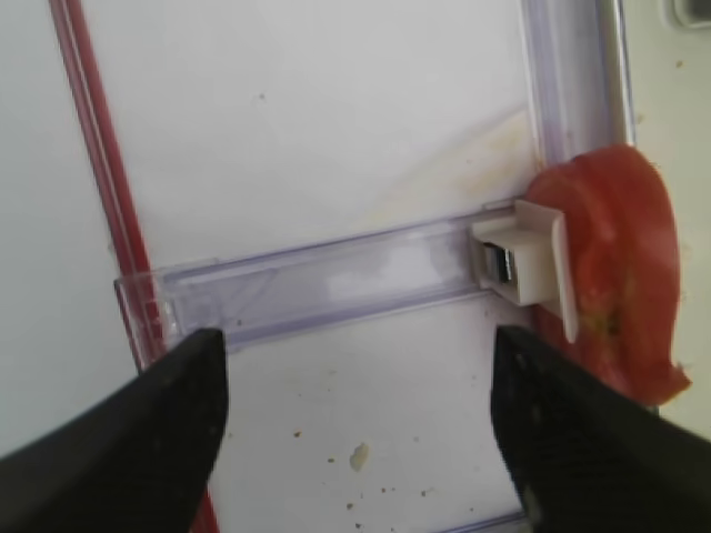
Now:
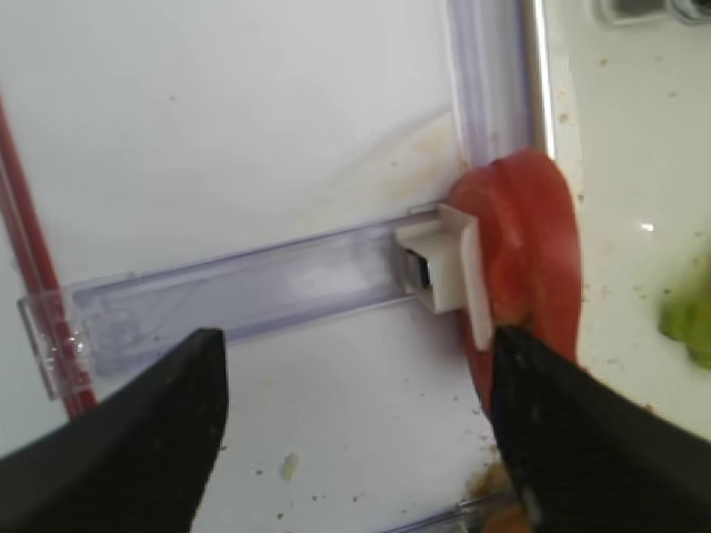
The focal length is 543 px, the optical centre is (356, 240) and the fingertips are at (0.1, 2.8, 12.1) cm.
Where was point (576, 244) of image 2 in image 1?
[673, 236]
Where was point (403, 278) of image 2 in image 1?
[478, 272]
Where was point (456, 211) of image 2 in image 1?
[536, 206]
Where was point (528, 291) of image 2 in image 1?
[616, 285]
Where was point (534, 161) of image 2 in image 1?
[623, 155]
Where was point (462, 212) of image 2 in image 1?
[544, 207]
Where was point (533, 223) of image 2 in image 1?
[626, 216]
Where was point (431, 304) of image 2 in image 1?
[515, 297]
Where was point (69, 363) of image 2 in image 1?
[157, 343]
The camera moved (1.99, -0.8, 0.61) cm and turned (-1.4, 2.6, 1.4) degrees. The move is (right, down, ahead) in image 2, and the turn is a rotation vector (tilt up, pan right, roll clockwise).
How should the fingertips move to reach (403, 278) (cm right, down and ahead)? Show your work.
Match in image 1: (478, 272)
Lens distortion: small
Without the rotation = (478, 272) rotated by (1.4, -2.6, -1.4) degrees = (453, 256)
Shift in x = 453 - 403 = 50 px
Pixels from centre = 453 - 356 = 97 px
Depth = (focal length * move right - pixels from centre * move ahead) / shift = (543 * 1.99 - 97 * 0.61) / 50 = (1080.57 - 59.17) / 50 = 1021.4 / 50 = 20.4 cm
Right of the camera = (x - centre x) * depth / focal length = (403 - 356) * 20.4 / 543 = 1.8 cm
Down from the camera = (y - centre y) * depth / focal length = (278 - 240) * 20.4 / 543 = 1.4 cm
From the fingertips = (right, down, depth) - fingertips = (1.8, 1.4, 20.4) - (0.1, 2.8, 12.1) = (1.7, -1.4, 8.3) cm
Between the fingers? no
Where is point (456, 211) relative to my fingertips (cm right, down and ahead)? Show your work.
Match in image 1: (536, 206)
Lens distortion: small
Without the rotation = (536, 206) rotated by (1.4, -2.6, -1.4) degrees = (508, 189)
Shift in x = 508 - 456 = 52 px
Pixels from centre = 508 - 356 = 152 px
Depth = (focal length * move right - pixels from centre * move ahead) / shift = (543 * 1.99 - 152 * 0.61) / 52 = (1080.57 - 92.72) / 52 = 987.85 / 52 = 19.0 cm
Right of the camera = (x - centre x) * depth / focal length = (456 - 356) * 19.0 / 543 = 3.5 cm
Down from the camera = (y - centre y) * depth / focal length = (211 - 240) * 19.0 / 543 = -1.0 cm
From the fingertips = (right, down, depth) - fingertips = (3.5, -1.0, 19.0) - (0.1, 2.8, 12.1) = (3.4, -3.8, 6.9) cm
Between the fingers? no
